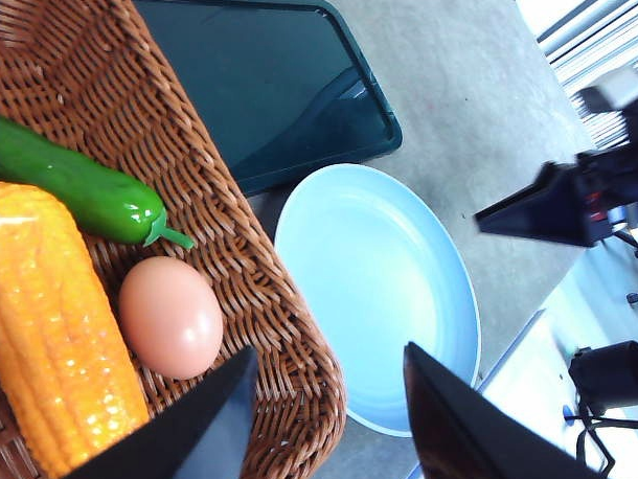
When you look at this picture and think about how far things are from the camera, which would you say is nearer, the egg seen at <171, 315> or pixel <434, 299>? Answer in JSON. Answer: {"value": "egg seen at <171, 315>"}
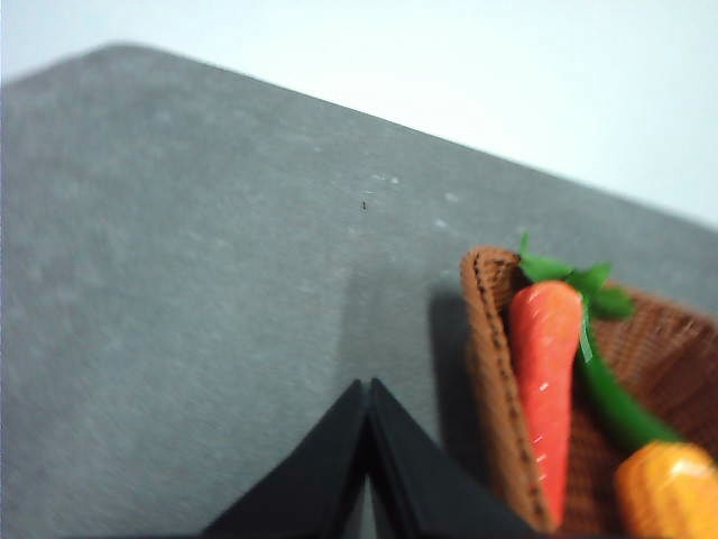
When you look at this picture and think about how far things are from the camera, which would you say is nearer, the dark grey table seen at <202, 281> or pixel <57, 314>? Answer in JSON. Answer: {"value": "pixel <57, 314>"}
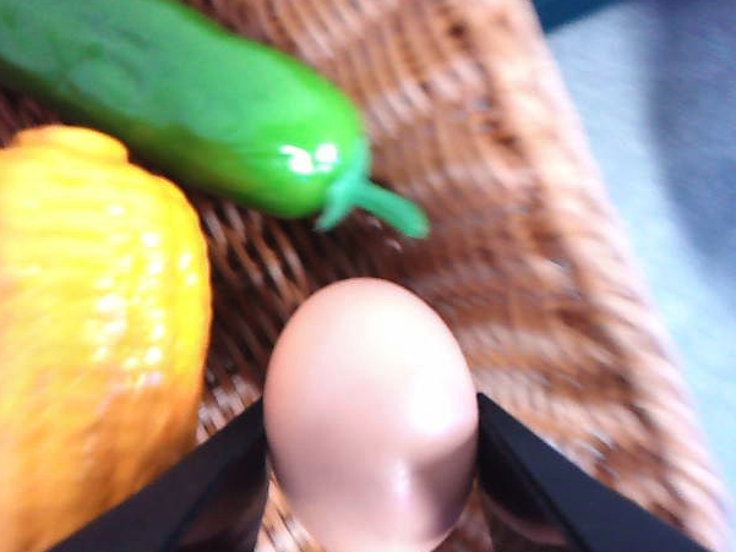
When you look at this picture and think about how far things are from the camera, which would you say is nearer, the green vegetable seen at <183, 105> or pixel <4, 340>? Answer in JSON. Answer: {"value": "pixel <4, 340>"}
